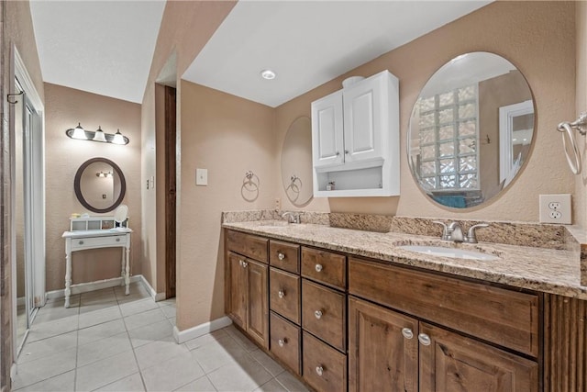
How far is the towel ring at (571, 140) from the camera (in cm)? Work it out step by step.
Edge pixels: (562, 122), (578, 174)
Actual span ≈ 20.0 cm
Span in the image = √((578 - 562)² + (174 - 122)²) = 54 px
Focal length ≈ 240 px
Distance = focal length × actual span / span in the image = 240 × 20.0 / 54 = 88.9 cm
